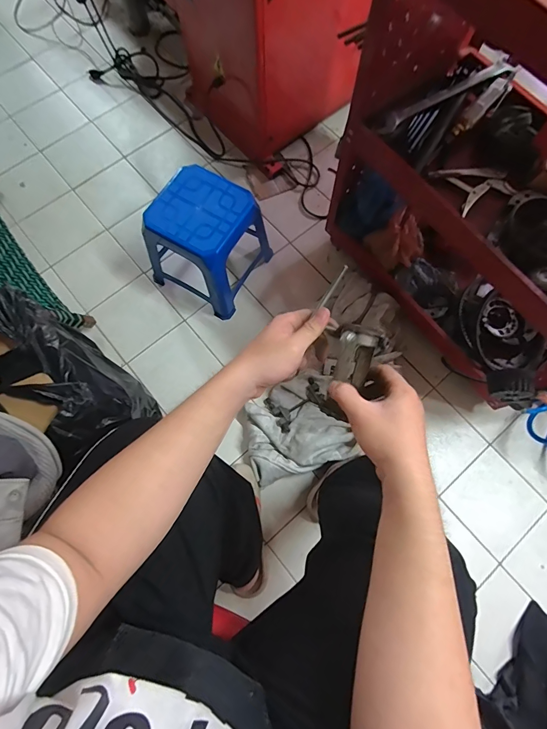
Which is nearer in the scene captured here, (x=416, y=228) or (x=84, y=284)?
(x=416, y=228)

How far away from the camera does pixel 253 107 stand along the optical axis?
1.13m

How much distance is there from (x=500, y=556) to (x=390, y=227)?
2.848 ft

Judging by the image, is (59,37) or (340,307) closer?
(340,307)

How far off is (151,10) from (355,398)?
1.87 m

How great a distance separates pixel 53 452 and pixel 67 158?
110.4 cm

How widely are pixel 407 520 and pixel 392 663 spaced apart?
0.11 meters

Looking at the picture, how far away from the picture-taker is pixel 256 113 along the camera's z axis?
3.744 ft

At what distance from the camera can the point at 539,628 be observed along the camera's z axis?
861 millimetres

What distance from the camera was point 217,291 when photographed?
0.98 meters

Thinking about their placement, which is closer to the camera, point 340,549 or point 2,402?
point 340,549

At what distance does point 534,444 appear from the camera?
97.9cm

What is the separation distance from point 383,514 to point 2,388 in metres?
0.73

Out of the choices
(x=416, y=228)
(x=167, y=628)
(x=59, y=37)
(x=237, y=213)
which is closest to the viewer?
(x=167, y=628)

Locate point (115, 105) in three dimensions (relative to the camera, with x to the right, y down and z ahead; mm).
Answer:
(-582, -956, 1365)

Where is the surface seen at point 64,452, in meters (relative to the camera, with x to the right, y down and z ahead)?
(-0.393, 0.166, 0.696)

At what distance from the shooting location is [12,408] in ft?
2.34

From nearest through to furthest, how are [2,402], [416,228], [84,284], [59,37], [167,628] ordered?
[167,628], [2,402], [416,228], [84,284], [59,37]

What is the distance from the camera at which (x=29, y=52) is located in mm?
1466

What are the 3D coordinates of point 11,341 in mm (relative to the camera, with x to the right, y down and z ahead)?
(-502, -44, 709)

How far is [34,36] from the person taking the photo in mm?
1486

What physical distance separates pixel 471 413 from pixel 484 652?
55.8 cm

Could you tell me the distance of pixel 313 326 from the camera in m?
0.43
